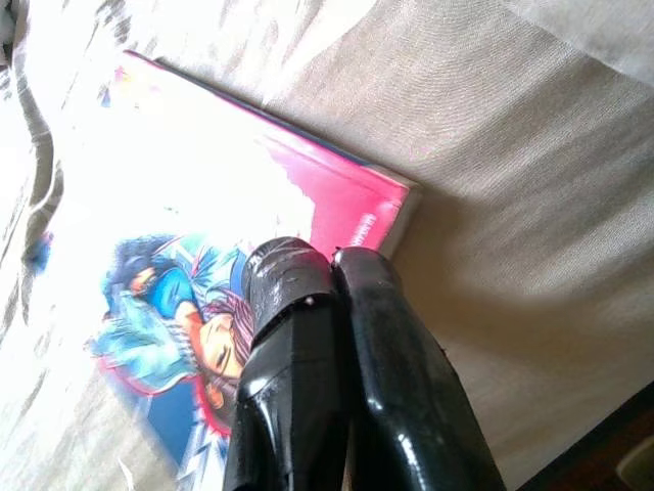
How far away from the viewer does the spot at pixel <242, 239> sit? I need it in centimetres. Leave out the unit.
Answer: 16.7
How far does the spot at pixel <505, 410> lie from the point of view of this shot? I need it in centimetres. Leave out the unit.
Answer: 12.3
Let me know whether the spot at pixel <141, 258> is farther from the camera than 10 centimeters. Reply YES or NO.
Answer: YES.
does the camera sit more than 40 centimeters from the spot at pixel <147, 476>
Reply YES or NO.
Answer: NO.
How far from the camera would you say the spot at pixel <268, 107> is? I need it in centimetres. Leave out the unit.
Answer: 17.0
